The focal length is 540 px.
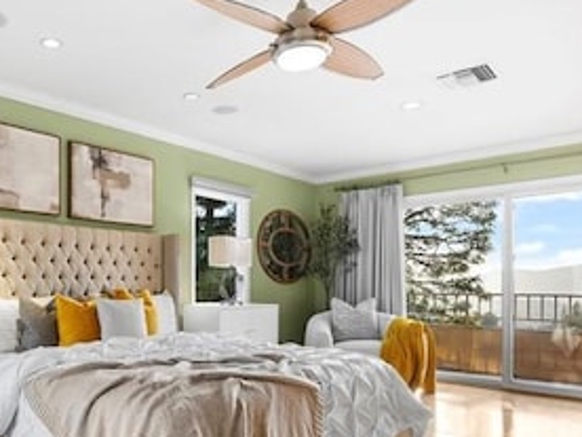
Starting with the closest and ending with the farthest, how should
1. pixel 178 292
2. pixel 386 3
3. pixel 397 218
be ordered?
pixel 386 3
pixel 178 292
pixel 397 218

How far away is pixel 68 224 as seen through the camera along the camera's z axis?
3.95 meters

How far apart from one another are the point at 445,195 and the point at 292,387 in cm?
470

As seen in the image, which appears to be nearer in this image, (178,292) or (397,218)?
(178,292)

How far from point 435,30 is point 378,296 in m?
3.63

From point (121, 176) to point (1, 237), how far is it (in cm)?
134

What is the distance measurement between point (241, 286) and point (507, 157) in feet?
9.57

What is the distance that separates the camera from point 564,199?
20.1 feet

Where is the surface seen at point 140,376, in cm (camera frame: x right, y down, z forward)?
(-60, 63, 201)

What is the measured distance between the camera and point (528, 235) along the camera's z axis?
6.22 meters

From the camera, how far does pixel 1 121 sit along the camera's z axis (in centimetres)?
358

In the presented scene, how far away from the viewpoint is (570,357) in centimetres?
601

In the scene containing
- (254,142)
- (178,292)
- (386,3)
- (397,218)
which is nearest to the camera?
(386,3)

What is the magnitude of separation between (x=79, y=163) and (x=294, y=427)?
2.90 meters

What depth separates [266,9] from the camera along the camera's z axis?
305cm

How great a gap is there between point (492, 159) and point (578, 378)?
2.30m

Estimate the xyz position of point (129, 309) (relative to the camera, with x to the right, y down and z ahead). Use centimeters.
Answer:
(-110, 62, 347)

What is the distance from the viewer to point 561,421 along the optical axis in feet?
15.8

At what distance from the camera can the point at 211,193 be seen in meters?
5.55

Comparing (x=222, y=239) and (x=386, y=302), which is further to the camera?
(x=386, y=302)

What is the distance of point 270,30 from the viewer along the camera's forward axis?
2.61 m

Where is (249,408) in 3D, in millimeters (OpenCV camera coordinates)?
(-156, 701, 1931)

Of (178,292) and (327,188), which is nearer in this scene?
(178,292)
